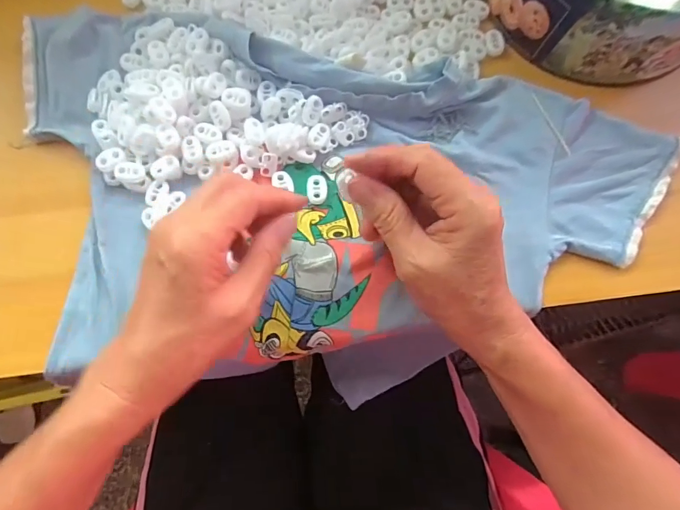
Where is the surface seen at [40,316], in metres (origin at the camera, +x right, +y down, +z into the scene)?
(-0.248, 0.051, 0.301)

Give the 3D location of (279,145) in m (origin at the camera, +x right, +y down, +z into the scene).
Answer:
(-0.046, -0.081, 0.291)

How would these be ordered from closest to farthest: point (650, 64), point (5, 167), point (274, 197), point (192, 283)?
point (192, 283)
point (274, 197)
point (5, 167)
point (650, 64)

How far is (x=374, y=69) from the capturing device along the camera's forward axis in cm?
31.8

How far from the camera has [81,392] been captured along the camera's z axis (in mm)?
193

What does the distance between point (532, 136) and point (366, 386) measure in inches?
10.54

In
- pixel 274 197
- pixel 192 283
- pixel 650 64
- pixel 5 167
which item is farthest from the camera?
pixel 650 64

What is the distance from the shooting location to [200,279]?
0.632ft

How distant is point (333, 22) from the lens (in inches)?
12.84

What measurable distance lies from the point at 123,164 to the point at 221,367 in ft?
0.605

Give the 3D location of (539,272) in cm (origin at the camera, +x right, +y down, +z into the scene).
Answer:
(14.0, 1.2, 30.1)

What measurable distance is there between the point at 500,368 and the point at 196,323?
0.182 meters

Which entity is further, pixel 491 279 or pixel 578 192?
pixel 578 192

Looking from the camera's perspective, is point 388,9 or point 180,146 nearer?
point 180,146

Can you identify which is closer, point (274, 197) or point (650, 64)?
point (274, 197)

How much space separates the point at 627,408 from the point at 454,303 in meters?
0.837

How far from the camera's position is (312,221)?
30.0 cm

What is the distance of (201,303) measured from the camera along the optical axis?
193 mm

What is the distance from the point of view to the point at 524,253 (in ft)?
0.985

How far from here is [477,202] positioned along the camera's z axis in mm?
220

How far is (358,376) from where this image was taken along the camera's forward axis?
1.360ft

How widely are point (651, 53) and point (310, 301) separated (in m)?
0.301

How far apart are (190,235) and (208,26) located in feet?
0.677
